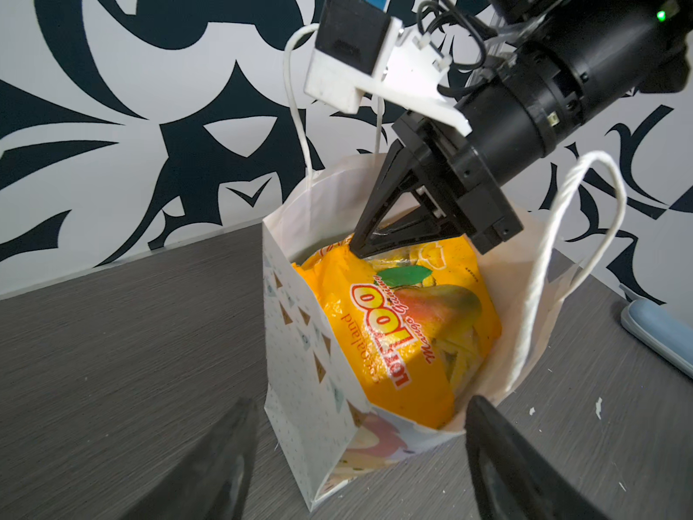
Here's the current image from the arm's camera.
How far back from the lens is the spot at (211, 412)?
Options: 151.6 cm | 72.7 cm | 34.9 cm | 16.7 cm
34.9 cm
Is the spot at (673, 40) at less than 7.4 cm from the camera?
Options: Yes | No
No
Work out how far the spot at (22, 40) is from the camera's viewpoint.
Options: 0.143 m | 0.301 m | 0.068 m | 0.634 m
0.301 m
